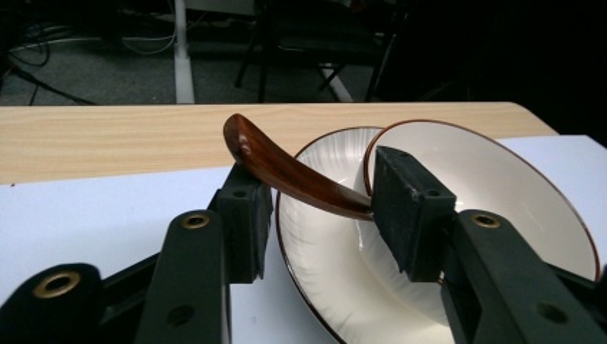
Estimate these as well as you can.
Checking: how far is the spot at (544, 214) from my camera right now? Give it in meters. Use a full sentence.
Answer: The spot at (544, 214) appears at a camera distance of 0.166 meters.
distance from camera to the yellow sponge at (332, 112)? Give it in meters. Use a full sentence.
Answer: I'd need a view that shows the yellow sponge, and this one doesn't.
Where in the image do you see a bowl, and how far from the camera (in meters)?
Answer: (494, 187), 0.183 meters
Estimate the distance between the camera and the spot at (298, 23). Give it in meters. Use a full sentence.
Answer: The camera sees the spot at (298, 23) at a depth of 1.001 meters.
